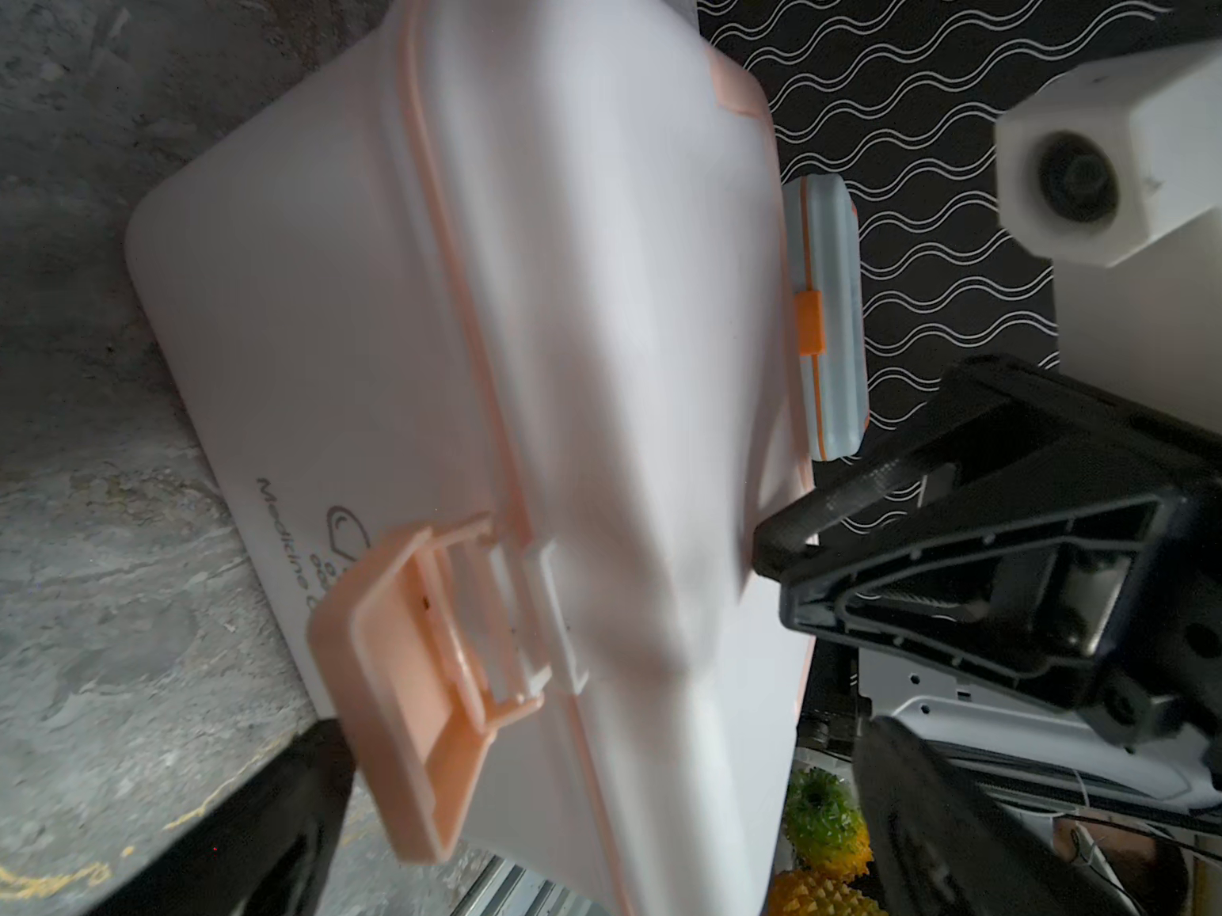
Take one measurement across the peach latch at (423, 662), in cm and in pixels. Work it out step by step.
Real size ≈ 4.5 cm
Opposite edges: (386, 536), (467, 810)
Size in pixels = √((467 - 386)² + (810 - 536)²) = 286 px
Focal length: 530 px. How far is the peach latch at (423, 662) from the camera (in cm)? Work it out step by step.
Depth = focal length × real size / size in pixels = 530 × 4.5 / 286 = 8.3 cm
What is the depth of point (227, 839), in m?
0.067
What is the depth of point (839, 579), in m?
0.129
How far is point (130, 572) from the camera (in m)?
0.149
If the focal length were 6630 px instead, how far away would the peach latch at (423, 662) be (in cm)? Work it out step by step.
Depth = focal length × real size / size in pixels = 6630 × 4.5 / 286 = 104.3 cm
